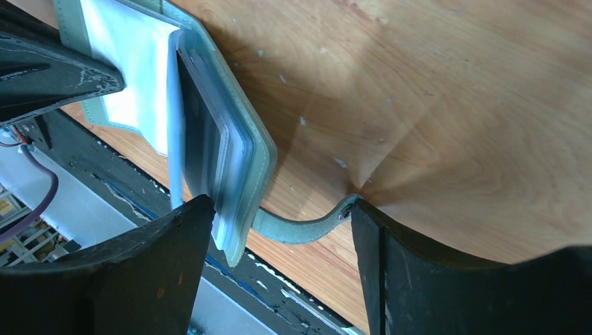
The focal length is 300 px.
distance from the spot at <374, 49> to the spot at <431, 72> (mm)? 20
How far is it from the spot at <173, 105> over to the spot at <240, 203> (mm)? 57
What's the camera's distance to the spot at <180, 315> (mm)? 106
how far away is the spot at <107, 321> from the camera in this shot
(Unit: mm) 65
